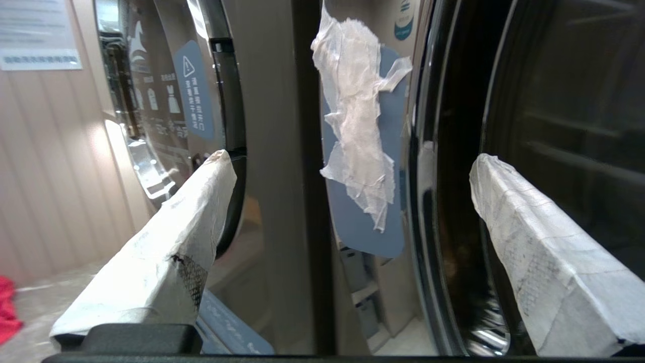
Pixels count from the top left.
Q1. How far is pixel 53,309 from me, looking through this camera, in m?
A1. 1.126 m

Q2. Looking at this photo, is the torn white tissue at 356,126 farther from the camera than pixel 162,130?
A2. nope

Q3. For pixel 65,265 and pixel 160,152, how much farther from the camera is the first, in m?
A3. 0.726 m

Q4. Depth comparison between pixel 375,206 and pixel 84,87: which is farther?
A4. pixel 84,87

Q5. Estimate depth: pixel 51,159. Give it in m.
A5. 1.238 m

